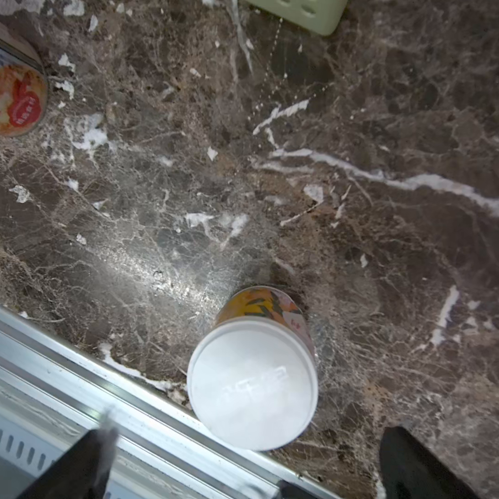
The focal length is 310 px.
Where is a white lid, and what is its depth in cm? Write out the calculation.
Pixel: (252, 377)
Edges: (206, 336), (302, 432)
Size in the image = sqrt((302 - 206)^2 + (432 - 336)^2) = 136 px
Physical size: about 6.5 cm
Depth = focal length * physical size / size in the image = 310 * 6.5 / 136 = 14.8 cm
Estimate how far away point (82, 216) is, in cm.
22.8
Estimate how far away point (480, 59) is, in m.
0.173
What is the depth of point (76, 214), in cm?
22.8
